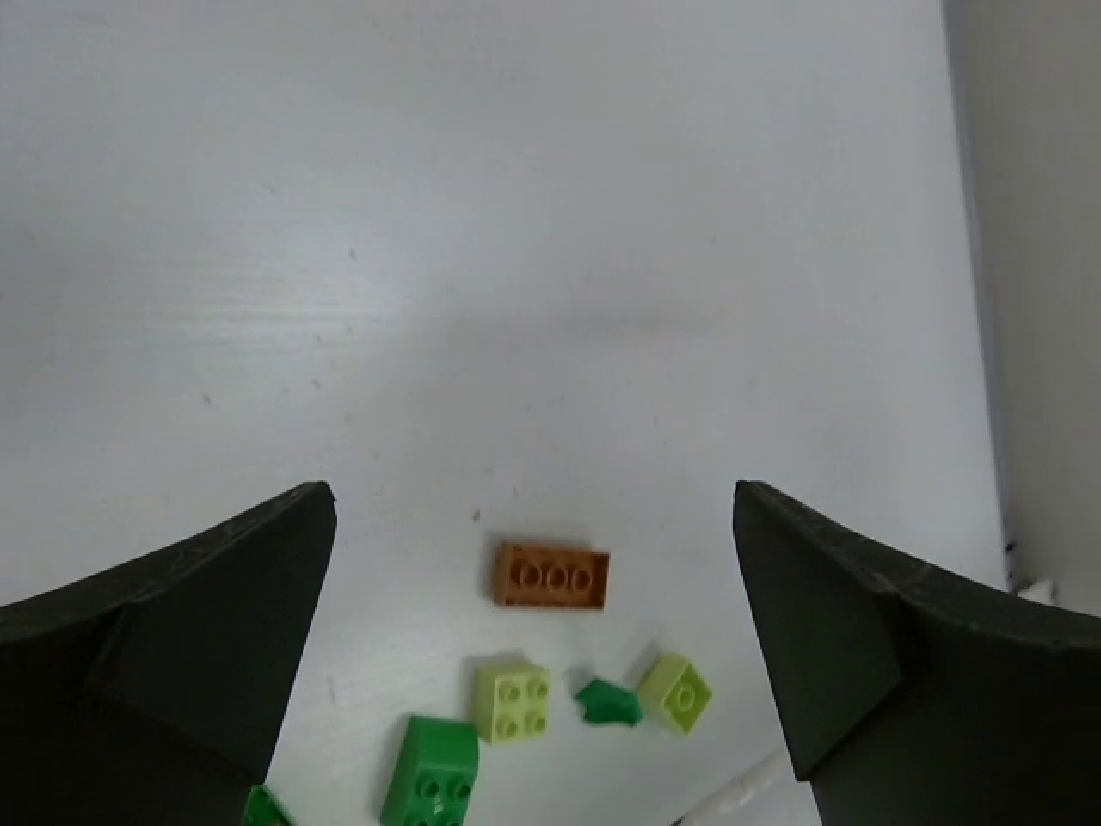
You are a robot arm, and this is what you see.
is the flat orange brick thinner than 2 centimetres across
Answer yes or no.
no
